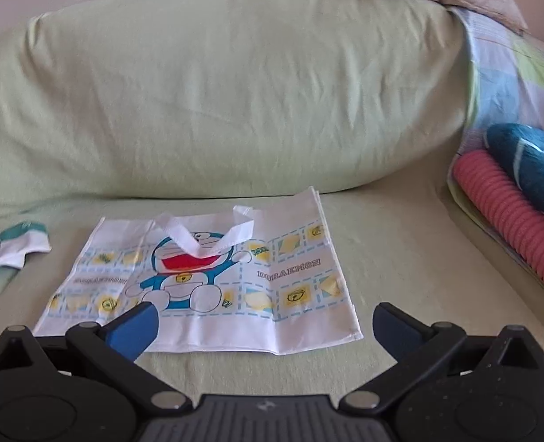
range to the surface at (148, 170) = 65.3 centimeters
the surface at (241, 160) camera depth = 65.6 centimeters
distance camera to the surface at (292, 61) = 59.3 centimeters
